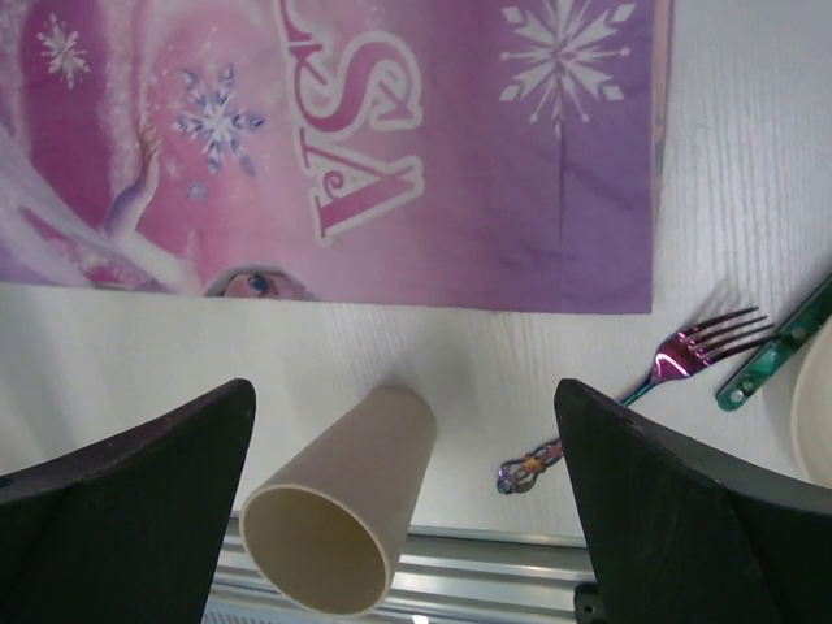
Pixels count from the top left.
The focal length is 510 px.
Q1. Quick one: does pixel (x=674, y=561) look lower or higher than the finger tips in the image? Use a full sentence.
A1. In the image, pixel (x=674, y=561) appears lower than the finger tips.

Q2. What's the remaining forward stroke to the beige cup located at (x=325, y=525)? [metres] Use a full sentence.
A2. In the gripper's forward direction, the gap from the tips to the beige cup located at (x=325, y=525) measures 0.020 m.

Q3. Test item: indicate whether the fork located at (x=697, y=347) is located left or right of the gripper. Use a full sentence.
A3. The fork located at (x=697, y=347) lies to the gripper's right.

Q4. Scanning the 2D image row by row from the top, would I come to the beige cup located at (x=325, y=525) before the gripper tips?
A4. No.

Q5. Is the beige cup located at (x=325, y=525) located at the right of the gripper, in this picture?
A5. No

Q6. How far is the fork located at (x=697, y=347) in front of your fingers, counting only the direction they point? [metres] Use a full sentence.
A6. The fingertips would come level with the fork located at (x=697, y=347) after a forward move of 0.086 m.

